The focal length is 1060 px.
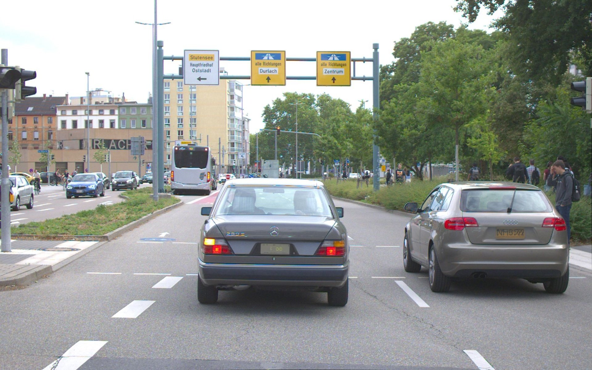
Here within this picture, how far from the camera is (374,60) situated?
172 feet

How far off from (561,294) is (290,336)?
16.6ft

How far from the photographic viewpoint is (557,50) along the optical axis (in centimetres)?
4196

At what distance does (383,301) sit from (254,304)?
5.61 ft

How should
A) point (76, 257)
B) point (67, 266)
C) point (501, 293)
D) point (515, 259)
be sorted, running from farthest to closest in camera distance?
point (76, 257), point (67, 266), point (501, 293), point (515, 259)

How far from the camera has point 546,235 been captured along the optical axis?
1266 centimetres

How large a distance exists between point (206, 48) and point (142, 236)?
1210 inches

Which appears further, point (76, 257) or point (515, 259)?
point (76, 257)

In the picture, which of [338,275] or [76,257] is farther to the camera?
[76,257]

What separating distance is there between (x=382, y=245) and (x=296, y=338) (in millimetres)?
12037

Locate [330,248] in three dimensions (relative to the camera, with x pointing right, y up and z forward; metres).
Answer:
(0.37, -0.68, 10.64)

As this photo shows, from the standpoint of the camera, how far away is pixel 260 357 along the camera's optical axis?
8572 millimetres

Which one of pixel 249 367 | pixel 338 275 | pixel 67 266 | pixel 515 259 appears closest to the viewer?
pixel 249 367

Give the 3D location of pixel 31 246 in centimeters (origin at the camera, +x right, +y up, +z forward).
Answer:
(-467, -115, 1880)

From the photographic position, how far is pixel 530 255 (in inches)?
492

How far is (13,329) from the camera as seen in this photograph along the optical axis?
960 cm

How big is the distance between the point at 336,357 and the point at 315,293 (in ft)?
6.85

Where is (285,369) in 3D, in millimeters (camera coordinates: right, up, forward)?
(-63, -1430, 8087)

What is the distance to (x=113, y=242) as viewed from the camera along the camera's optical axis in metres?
20.0

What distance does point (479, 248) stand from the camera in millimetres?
12585

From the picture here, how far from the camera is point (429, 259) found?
15.1 meters

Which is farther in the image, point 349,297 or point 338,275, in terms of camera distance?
point 349,297

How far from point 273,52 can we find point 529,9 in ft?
49.3
